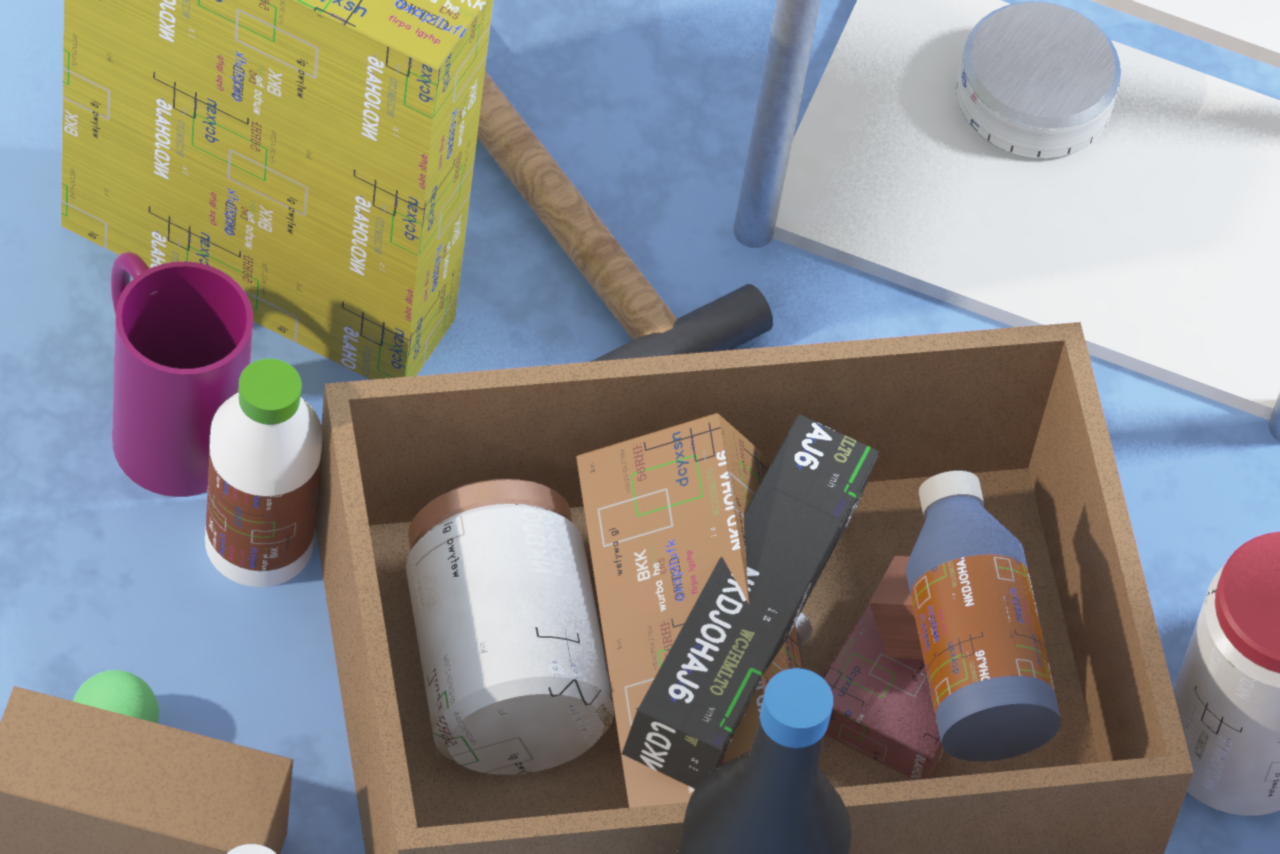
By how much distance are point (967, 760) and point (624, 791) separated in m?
0.177

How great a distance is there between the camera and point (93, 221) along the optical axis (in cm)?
278.1

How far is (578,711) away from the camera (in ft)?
8.507

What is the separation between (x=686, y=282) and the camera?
2819 millimetres

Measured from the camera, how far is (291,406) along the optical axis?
2586 millimetres

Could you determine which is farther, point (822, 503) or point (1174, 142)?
point (1174, 142)

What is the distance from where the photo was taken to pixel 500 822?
98.12 inches

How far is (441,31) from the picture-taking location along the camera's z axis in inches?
100.19

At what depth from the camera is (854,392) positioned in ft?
8.803

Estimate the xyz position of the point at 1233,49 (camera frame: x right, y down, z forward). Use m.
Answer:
(0.285, -0.182, 2.586)

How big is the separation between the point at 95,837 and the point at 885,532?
1.486 feet

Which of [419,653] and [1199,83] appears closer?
[419,653]

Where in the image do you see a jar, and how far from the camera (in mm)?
(507,628), 2585 mm

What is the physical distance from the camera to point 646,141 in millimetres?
2868

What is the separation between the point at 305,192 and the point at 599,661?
0.915 feet

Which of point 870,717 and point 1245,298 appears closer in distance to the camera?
point 870,717

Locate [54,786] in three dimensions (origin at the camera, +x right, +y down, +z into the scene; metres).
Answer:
(-0.276, 0.169, 2.533)

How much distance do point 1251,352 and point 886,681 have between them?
11.86 inches
